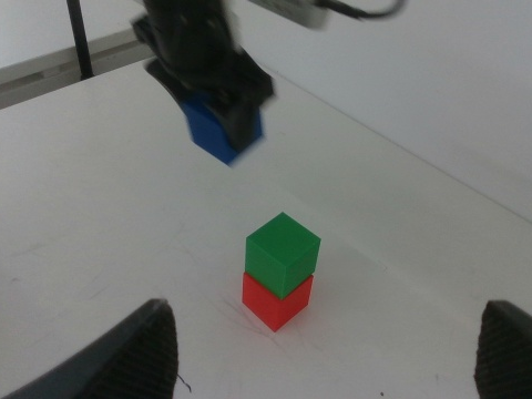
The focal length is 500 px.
Q: gripper to the green cube @ <283, 244>: go left or go right? Tell me briefly.
A: Left, judging by the image.
Q: If you want to line up with the red cube @ <275, 310>, is it a left or a right move? Tell me briefly.
A: Left, I think.
Q: How far must the end effector move forward until its tips are level with the red cube @ <275, 310>, in cm? Tell me briefly.
A: 32.6 centimetres or so.
Q: What advance is still needed to bring the fingertips level with the green cube @ <283, 244>, in cm? Tell me briefly.
A: Around 31.7 centimetres forward.
